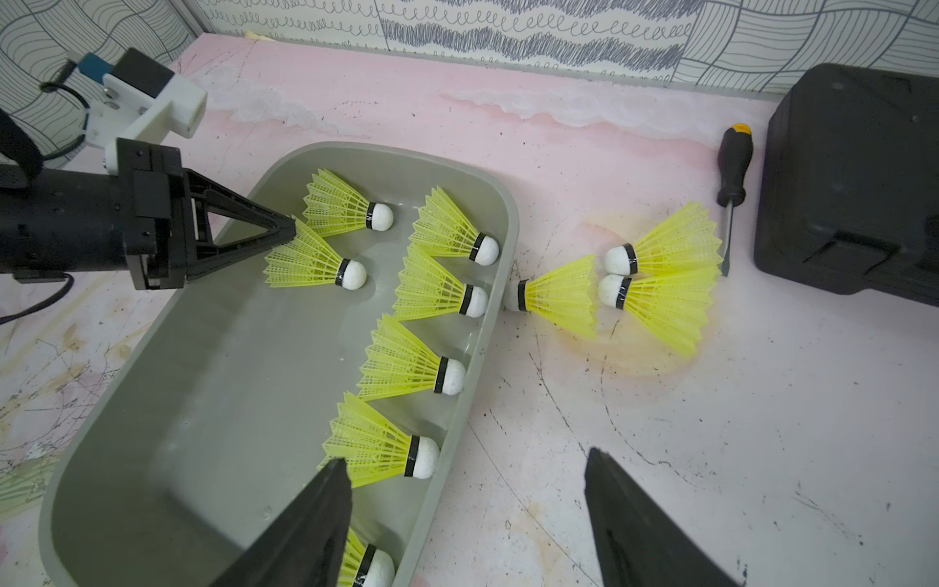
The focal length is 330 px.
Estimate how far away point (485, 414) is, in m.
0.26
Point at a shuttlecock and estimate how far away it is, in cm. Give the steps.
Position in the image: (445, 235)
Opposite edges: (419, 208), (476, 263)
Span in pixels = √((476 − 419)² + (263 − 208)²) = 79 px
Physical span ≈ 6.7 cm
Distance = focal length × physical span / span in pixels = 330 × 6.7 / 79 = 28.0 cm
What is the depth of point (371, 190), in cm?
35.3
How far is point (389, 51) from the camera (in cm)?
51.9
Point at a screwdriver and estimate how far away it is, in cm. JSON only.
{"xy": [735, 153], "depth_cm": 31.3}
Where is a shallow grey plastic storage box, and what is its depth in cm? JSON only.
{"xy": [193, 453], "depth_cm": 27.4}
